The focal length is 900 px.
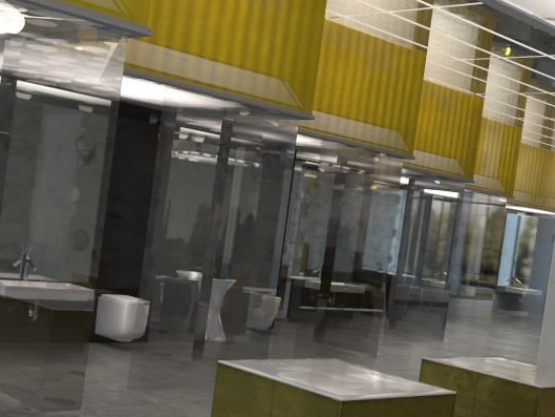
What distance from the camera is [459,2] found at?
45.5 feet

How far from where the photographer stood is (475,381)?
922 centimetres

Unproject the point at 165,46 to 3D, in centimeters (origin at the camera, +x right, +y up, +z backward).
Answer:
(-138, 198, -1093)

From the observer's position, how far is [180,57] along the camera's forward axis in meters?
11.1

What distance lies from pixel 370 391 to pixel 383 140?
10.4 metres

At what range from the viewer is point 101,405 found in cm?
1001

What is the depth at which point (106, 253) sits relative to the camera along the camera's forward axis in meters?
14.3

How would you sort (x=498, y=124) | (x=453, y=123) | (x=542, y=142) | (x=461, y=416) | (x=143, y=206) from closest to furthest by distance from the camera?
(x=461, y=416)
(x=143, y=206)
(x=453, y=123)
(x=498, y=124)
(x=542, y=142)

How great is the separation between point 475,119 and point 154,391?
13.3 m

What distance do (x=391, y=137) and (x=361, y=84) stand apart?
1339mm

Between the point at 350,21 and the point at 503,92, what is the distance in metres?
6.86

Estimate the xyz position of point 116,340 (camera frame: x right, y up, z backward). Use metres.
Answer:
(-2.68, -2.20, -14.63)

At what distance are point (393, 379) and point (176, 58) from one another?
5.15m

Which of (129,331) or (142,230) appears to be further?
(142,230)

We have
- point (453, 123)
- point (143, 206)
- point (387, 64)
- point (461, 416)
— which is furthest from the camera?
point (453, 123)

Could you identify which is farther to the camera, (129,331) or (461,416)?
(129,331)

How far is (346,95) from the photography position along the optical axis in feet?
52.8

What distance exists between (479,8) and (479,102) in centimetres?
837

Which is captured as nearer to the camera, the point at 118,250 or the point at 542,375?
the point at 542,375

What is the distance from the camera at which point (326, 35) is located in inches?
613

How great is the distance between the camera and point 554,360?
12.0 metres

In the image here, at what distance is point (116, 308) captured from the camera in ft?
45.6

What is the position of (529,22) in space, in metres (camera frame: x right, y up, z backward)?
(1.90, 1.42, -7.32)
